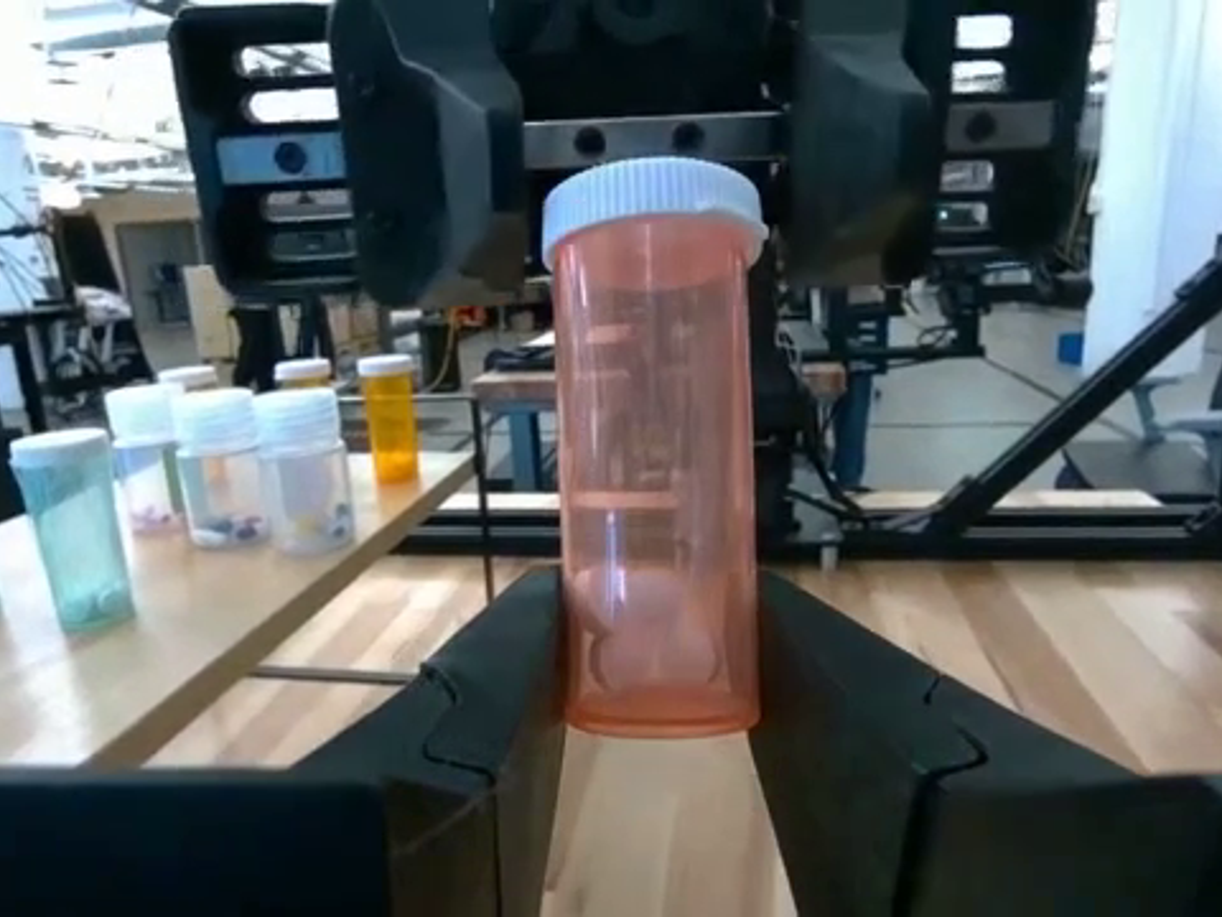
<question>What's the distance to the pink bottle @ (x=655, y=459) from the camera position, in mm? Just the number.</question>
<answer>94</answer>
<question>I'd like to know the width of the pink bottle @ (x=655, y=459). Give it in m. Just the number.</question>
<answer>0.023</answer>
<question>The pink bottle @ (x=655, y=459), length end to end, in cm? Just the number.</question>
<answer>6.7</answer>
